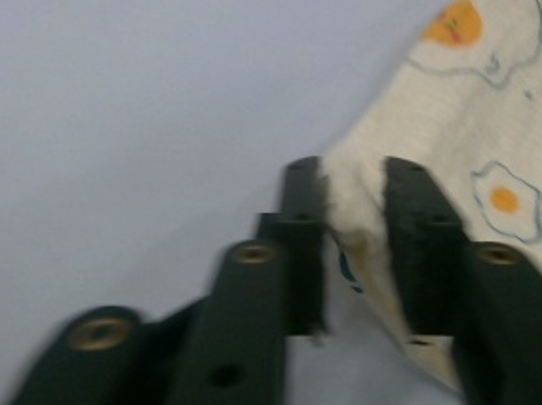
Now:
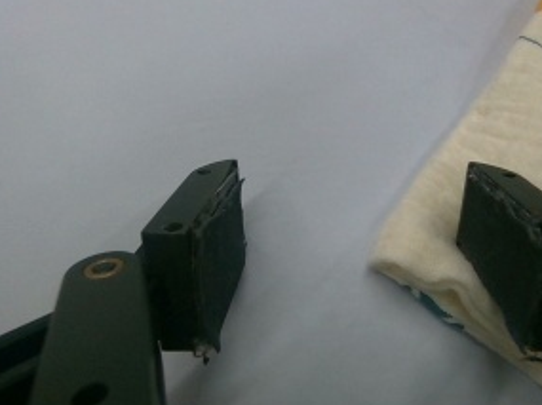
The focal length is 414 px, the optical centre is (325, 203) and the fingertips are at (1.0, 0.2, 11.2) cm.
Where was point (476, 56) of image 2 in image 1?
[369, 83]
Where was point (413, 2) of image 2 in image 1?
[321, 39]
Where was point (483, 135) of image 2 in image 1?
[376, 140]
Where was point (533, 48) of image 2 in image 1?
[415, 69]
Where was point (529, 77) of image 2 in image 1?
[412, 91]
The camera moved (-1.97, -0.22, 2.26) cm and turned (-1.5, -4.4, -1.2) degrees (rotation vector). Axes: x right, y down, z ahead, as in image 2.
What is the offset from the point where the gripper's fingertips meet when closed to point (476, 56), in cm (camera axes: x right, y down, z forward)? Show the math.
In image 1: (369, 83)
Lens distortion: small
Without the rotation = (369, 83) rotated by (1.5, 4.4, 1.2) degrees = (405, 71)
Disparity in x = 405 - 476 = -71 px
Pixels from centre = 405 - 325 = 80 px
Depth = (focal length * move right - pixels from centre * move ahead) / disparity = (414 * (-1.97) - 80 * 2.26) / (-71) = (-815.58 - 180.8) / (-71) = -996.38 / (-71) = 14.0 cm
Right of the camera = (x - centre x) * depth / focal length = (476 - 325) * 14.0 / 414 = 5.1 cm
Down from the camera = (y - centre y) * depth / focal length = (56 - 203) * 14.0 / 414 = -5.0 cm
Offset = (right, down, depth) - fingertips = (5.1, -5.0, 14.0) - (1.0, 0.2, 11.2) = (4.1, -5.2, 2.8) cm
Would the fingertips close on that exact spot? no
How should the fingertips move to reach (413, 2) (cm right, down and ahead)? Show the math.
In image 1: (321, 39)
Lens distortion: small
Without the rotation = (321, 39) rotated by (1.5, 4.4, 1.2) degrees = (357, 26)
Disparity in x = 357 - 413 = -56 px
Pixels from centre = 357 - 325 = 32 px
Depth = (focal length * move right - pixels from centre * move ahead) / disparity = (414 * (-1.97) - 32 * 2.26) / (-56) = (-815.58 - 72.32) / (-56) = -887.9 / (-56) = 15.9 cm
Right of the camera = (x - centre x) * depth / focal length = (413 - 325) * 15.9 / 414 = 3.4 cm
Down from the camera = (y - centre y) * depth / focal length = (2 - 203) * 15.9 / 414 = -7.7 cm
Offset = (right, down, depth) - fingertips = (3.4, -7.7, 15.9) - (1.0, 0.2, 11.2) = (2.4, -7.9, 4.7) cm
Would the fingertips close on that exact spot? no
